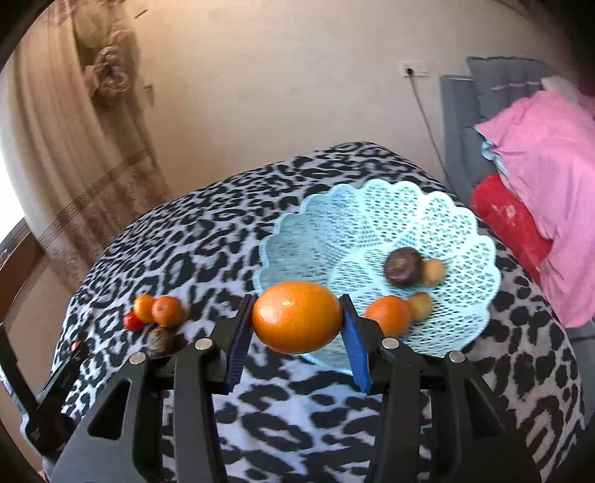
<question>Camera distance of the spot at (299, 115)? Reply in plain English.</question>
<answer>In camera coordinates, the spot at (299, 115) has a depth of 40.0 inches.</answer>
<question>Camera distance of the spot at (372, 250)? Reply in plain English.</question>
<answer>In camera coordinates, the spot at (372, 250) has a depth of 9.9 inches.</answer>
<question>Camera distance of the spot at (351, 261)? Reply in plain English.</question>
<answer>In camera coordinates, the spot at (351, 261) has a depth of 9.7 inches.</answer>
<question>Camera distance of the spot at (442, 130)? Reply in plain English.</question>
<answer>In camera coordinates, the spot at (442, 130) has a depth of 39.9 inches.</answer>
